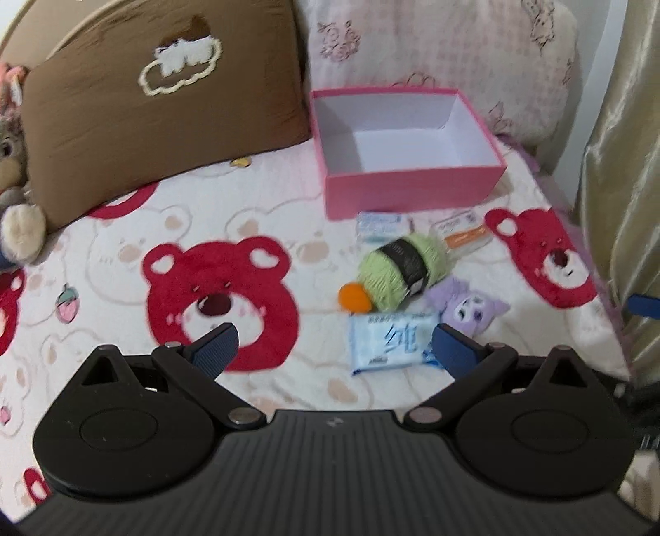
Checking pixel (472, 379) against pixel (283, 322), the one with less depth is pixel (472, 379).
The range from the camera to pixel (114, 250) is 45.1 cm.
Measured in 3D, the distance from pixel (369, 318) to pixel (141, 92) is 51.6 cm.
